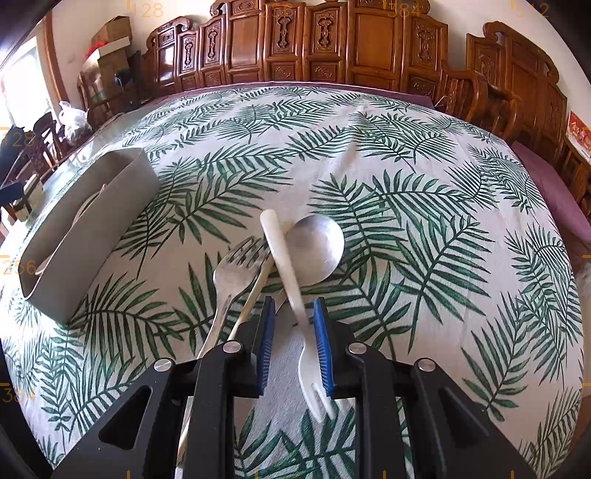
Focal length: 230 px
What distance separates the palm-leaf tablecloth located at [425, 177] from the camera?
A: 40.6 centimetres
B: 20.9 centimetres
B

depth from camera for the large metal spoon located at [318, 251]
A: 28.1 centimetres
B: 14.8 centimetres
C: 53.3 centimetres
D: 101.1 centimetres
B

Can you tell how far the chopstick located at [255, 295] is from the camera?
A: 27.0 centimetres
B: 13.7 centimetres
B

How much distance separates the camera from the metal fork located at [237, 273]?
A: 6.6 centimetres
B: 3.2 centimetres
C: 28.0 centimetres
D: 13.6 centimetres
D

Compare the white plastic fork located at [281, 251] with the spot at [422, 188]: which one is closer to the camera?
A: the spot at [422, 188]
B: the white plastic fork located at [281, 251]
B

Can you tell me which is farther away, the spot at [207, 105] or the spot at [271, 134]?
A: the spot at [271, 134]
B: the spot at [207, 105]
B

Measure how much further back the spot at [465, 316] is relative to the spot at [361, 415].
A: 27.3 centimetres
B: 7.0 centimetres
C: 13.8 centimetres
B

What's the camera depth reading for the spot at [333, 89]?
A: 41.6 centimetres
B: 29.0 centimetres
A

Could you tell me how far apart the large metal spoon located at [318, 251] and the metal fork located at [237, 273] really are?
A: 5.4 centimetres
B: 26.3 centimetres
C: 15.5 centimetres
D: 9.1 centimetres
A

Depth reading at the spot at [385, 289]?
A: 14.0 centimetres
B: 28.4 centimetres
A

